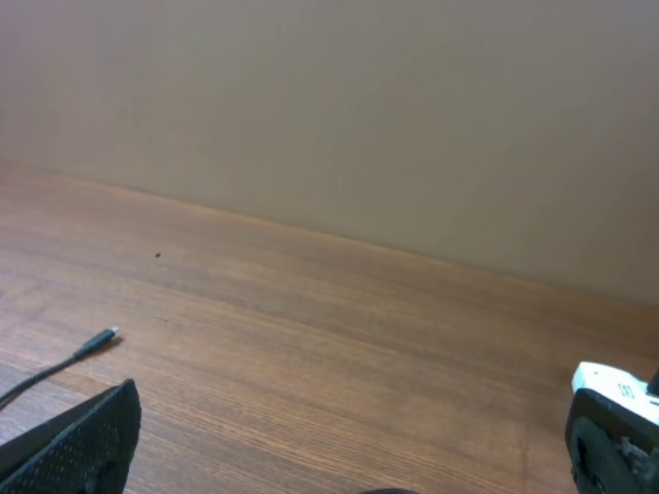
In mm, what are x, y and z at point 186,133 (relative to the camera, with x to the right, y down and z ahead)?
(-214, -170, 679)

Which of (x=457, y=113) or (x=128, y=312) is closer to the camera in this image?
(x=128, y=312)

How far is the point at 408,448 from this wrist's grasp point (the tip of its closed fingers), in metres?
0.259

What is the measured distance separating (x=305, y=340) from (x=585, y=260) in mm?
394

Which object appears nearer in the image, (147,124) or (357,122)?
(357,122)

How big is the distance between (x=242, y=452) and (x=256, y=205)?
1.427 feet

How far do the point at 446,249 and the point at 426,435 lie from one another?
33.2cm

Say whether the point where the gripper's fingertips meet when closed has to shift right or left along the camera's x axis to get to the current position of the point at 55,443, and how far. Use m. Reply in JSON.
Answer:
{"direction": "left", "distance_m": 0.048}

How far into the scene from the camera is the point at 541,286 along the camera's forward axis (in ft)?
1.893

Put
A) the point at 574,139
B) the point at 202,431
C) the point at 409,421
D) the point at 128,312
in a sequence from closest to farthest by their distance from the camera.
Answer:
the point at 202,431 → the point at 409,421 → the point at 128,312 → the point at 574,139

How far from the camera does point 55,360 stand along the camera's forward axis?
0.372 meters

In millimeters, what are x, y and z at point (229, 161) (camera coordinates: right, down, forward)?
(-147, -128, 673)

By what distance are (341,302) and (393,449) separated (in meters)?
0.197

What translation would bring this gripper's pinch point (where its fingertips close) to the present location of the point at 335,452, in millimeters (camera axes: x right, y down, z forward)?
(0, 111, 220)

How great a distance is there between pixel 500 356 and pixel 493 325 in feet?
0.175

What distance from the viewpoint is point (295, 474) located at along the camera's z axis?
0.295m

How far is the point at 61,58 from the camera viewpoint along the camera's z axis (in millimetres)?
695

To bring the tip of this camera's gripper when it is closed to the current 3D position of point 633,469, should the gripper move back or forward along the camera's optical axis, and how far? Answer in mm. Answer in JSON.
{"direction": "back", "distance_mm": 24}

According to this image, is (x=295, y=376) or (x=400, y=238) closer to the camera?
(x=295, y=376)

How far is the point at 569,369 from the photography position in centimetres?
42.1

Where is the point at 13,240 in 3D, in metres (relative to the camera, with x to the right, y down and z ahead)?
(-0.377, -0.007, 0.549)

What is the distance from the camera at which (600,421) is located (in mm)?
80

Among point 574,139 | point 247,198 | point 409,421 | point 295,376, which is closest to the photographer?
point 409,421

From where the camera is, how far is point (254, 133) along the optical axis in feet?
2.116

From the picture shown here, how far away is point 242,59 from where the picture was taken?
610mm

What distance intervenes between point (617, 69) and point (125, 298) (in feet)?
1.929

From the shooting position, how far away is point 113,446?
87 mm
